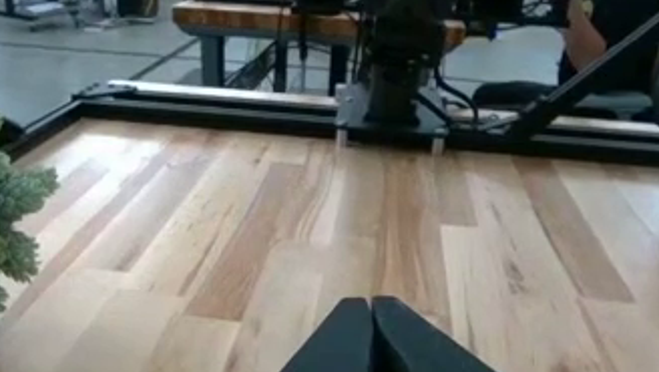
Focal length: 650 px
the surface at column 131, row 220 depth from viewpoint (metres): 0.53
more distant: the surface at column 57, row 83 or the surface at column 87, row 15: surface at column 87, row 15
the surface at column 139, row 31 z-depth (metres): 5.20
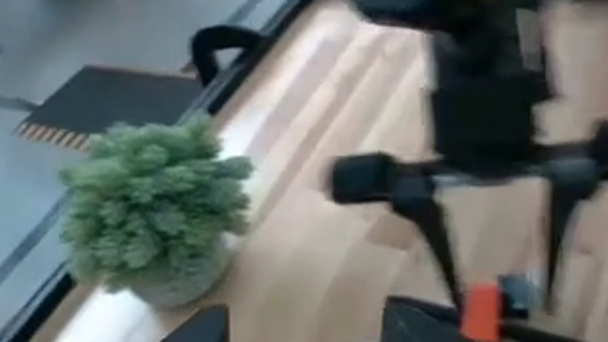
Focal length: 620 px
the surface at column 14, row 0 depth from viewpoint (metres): 3.81
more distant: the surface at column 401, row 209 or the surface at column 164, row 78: surface at column 164, row 78
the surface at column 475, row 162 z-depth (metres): 0.34
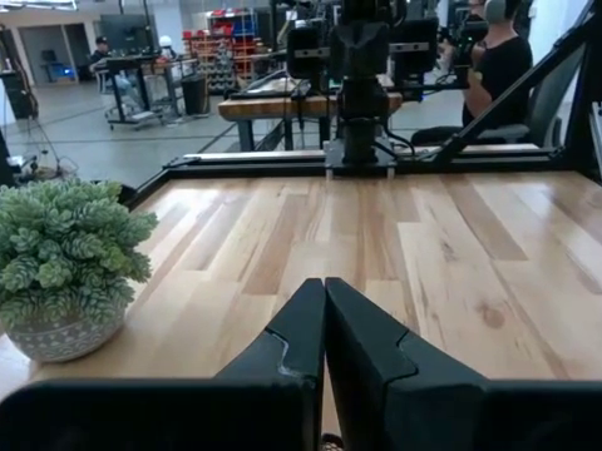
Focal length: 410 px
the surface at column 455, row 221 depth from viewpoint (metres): 0.54
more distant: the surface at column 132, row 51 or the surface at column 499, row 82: surface at column 132, row 51
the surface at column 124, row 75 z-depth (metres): 5.35
